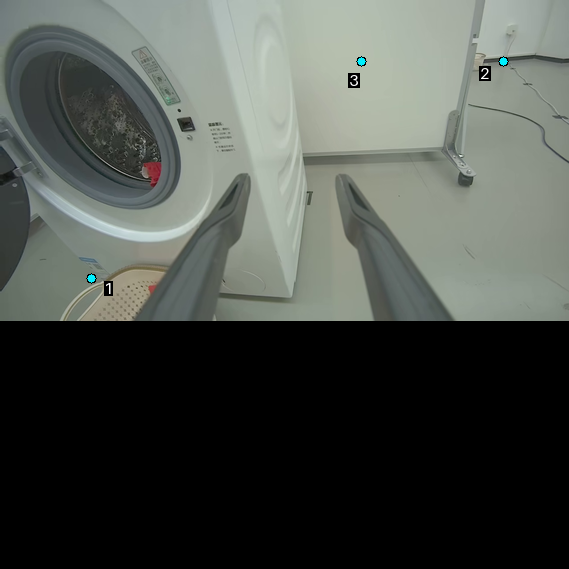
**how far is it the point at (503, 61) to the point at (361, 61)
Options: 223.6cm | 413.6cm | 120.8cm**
223.6cm

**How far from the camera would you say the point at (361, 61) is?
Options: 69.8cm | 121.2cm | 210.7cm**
69.8cm

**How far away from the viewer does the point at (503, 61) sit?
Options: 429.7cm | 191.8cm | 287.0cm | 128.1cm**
191.8cm

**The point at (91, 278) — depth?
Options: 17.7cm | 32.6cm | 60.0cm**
60.0cm

